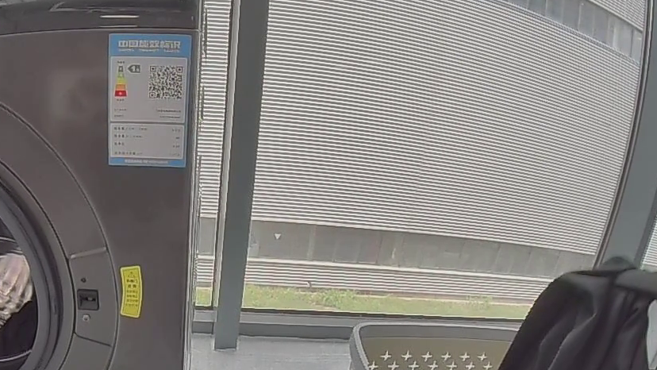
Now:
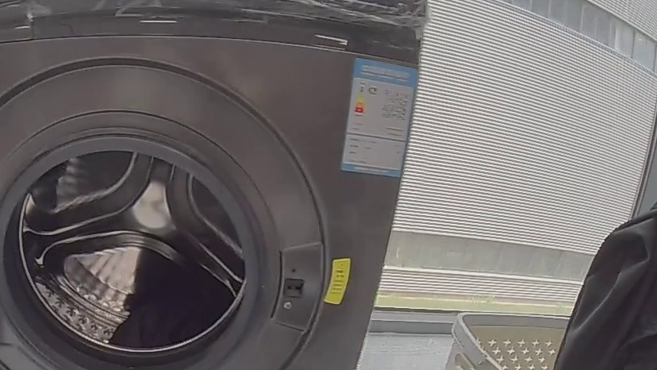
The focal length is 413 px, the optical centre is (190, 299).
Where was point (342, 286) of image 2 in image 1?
[137, 296]
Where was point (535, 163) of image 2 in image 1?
[496, 155]
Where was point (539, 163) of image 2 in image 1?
[501, 155]
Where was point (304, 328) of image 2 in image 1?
[109, 341]
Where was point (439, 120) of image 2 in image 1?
[380, 110]
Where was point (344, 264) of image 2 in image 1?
[134, 272]
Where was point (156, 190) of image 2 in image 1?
hidden
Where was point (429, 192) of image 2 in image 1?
[373, 189]
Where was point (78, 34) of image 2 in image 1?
out of view
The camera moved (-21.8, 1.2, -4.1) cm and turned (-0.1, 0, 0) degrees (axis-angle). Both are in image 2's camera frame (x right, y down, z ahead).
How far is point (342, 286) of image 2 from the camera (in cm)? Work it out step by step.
In image 1: (137, 296)
Lens distortion: small
Without the rotation = (137, 296) rotated by (0.1, 0, 0) degrees = (137, 295)
Parallax in x = 137 - 342 = -205 px
Pixels from centre = 137 - 190 = -53 px
Depth = (focal length · move right - pixels from centre · move ahead) / parallax = (413 · (-21.8) - (-53) · (-4.1)) / (-205) = (-9003.4 - 217.3) / (-205) = -9220.7 / (-205) = 45.0 cm
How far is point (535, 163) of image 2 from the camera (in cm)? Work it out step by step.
In image 1: (496, 155)
Lens distortion: too large to triangulate
Depth by eye ≈ 109.9 cm
